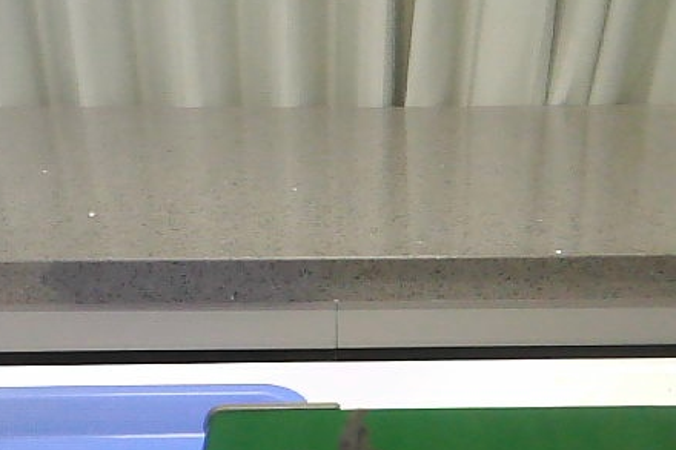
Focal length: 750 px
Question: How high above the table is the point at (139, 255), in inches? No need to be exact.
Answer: It's 4 inches up.

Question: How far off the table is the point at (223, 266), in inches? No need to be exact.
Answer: Its height is 3 inches.

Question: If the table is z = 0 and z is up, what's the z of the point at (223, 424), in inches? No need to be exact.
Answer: Its height is 3 inches.

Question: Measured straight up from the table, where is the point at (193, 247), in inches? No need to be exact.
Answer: Its height is 4 inches.

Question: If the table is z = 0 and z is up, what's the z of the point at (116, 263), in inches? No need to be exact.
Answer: It's 4 inches up.

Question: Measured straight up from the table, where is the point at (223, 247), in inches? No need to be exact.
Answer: It's 4 inches up.

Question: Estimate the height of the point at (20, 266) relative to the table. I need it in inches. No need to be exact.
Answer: Its height is 3 inches.

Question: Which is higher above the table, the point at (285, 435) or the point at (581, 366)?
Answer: It's the point at (285, 435).

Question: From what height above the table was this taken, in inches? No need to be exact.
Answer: It's 13 inches up.

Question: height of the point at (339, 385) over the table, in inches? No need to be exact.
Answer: Its height is 0 inches.

